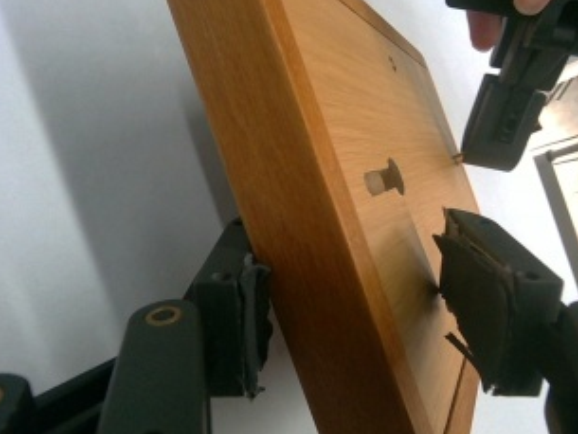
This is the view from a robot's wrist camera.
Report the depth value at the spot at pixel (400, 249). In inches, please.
The camera is 3.3 in from the spot at pixel (400, 249).
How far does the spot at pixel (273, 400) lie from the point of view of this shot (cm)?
I'd say 12.5 cm.
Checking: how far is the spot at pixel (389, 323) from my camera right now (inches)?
Looks like 2.7 in.
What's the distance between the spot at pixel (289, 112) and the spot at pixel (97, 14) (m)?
0.084 m or so.
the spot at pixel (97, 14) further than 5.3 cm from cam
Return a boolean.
true
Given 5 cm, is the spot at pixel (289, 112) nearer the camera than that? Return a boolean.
false
